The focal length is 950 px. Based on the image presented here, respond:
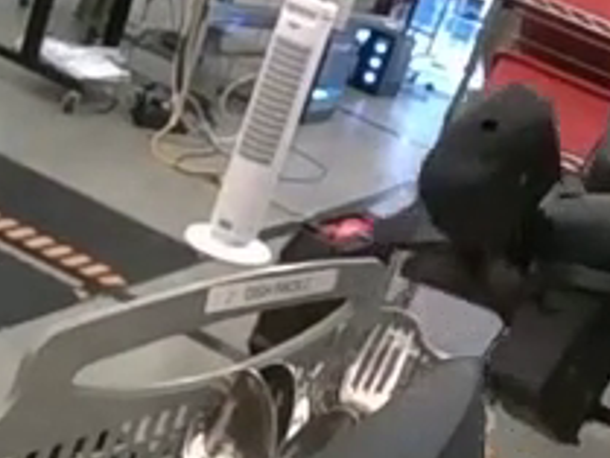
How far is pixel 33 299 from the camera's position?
2641 millimetres

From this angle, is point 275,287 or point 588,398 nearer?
point 588,398

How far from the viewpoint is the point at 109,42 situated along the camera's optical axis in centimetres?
461.0

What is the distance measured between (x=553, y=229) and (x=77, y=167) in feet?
10.967

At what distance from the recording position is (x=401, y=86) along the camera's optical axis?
5.612 m

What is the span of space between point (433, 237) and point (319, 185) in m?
3.631

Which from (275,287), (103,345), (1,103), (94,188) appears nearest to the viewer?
(103,345)

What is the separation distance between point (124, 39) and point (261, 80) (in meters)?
1.687

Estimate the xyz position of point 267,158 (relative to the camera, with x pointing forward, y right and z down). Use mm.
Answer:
(3288, -109, -233)

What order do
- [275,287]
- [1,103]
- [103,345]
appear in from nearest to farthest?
1. [103,345]
2. [275,287]
3. [1,103]

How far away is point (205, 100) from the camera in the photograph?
457.6cm

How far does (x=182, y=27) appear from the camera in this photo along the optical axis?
474.7 cm

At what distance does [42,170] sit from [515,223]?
127.95 inches

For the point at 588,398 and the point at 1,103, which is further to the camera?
the point at 1,103

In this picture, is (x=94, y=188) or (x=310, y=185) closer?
(x=94, y=188)

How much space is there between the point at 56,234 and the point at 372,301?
2602 millimetres

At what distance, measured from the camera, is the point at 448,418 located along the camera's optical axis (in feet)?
0.283

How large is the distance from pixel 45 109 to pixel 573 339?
392.8cm

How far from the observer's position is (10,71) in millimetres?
4460

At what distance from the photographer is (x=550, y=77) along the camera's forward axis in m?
2.326

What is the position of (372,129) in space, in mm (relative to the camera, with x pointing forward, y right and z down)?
(5190, 375, -535)

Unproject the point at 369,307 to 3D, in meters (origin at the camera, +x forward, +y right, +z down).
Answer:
(0.547, 0.038, 0.045)

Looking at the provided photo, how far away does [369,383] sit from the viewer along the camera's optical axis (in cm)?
53.1
